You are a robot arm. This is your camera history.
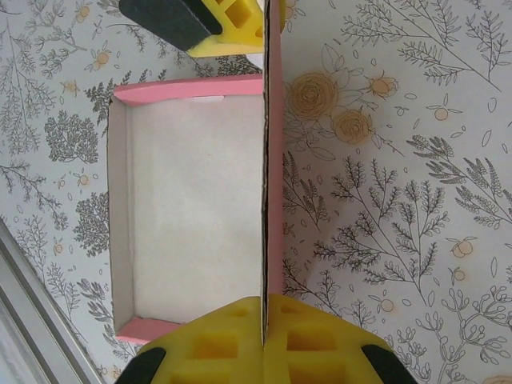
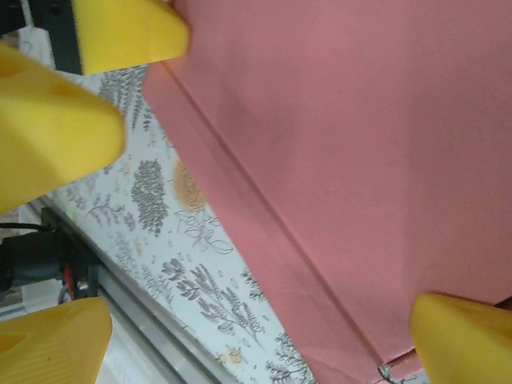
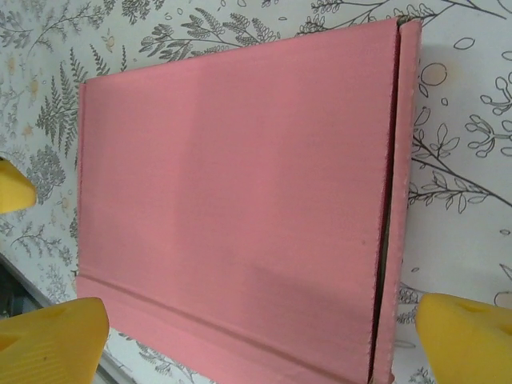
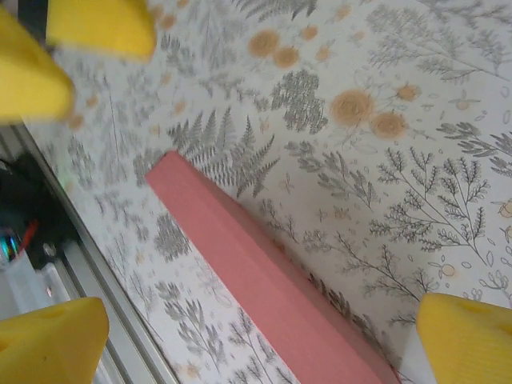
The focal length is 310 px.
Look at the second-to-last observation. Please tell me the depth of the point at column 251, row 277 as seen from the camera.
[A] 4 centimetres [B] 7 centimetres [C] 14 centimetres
C
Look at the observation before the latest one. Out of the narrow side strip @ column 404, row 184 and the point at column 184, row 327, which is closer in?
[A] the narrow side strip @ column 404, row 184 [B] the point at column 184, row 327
A
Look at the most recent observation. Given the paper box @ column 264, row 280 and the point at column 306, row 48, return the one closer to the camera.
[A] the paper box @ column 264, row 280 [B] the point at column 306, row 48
A
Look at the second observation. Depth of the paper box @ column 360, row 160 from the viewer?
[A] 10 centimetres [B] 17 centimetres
A
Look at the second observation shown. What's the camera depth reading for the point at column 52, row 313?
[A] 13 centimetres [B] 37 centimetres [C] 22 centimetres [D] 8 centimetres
D
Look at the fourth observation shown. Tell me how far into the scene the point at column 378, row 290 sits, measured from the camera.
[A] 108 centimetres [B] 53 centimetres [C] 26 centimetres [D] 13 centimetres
C
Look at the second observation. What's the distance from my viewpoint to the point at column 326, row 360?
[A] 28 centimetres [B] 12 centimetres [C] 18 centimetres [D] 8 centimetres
B
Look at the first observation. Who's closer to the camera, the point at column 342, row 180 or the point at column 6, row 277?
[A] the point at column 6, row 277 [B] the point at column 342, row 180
B
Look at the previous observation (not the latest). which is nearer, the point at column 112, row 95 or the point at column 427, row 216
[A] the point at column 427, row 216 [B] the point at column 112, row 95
A
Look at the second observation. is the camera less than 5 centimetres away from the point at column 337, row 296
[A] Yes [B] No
B
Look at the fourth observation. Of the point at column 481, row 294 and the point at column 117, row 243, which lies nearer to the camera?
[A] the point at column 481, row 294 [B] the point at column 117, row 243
A
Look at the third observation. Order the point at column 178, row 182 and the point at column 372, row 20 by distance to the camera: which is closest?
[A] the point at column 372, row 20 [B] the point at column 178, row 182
A
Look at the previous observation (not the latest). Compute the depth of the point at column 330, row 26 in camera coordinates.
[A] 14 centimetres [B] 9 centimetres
A
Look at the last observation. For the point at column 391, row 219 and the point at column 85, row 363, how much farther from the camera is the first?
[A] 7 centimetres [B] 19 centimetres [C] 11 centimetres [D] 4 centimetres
B
